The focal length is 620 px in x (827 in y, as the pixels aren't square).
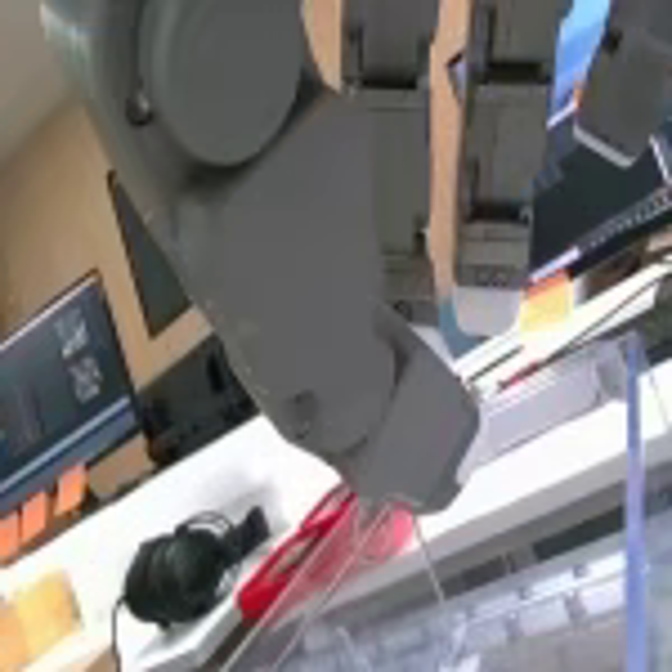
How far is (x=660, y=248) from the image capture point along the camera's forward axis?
3.370 feet

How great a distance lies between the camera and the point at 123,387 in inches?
58.99

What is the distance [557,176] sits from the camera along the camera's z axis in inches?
34.21

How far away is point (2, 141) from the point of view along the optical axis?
3.846 metres

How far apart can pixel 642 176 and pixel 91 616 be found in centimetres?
116.6

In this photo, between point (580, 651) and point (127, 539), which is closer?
point (580, 651)

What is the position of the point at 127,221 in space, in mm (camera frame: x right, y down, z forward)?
(-480, -201, 1439)

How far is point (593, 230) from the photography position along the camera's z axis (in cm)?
84.5

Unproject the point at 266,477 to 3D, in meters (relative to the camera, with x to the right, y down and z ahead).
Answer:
(-0.107, 0.165, 0.985)

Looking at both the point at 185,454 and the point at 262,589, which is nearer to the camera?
the point at 262,589

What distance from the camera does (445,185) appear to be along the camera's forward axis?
269.4 cm

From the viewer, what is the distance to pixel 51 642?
49.68 inches

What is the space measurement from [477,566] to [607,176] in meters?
0.706

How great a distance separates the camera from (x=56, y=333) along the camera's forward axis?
155.7 centimetres

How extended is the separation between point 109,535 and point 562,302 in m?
0.891

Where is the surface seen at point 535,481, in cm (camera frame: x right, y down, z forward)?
(7.6, 4.1, 23.2)

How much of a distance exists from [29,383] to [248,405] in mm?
803

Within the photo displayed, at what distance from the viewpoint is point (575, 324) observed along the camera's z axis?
40.10 inches

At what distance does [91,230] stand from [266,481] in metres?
3.112

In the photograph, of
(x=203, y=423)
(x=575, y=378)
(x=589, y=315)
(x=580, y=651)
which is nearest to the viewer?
(x=580, y=651)

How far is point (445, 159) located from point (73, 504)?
72.34 inches

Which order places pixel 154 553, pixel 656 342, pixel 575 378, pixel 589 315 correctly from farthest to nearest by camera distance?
1. pixel 589 315
2. pixel 154 553
3. pixel 656 342
4. pixel 575 378

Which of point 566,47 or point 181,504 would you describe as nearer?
point 566,47
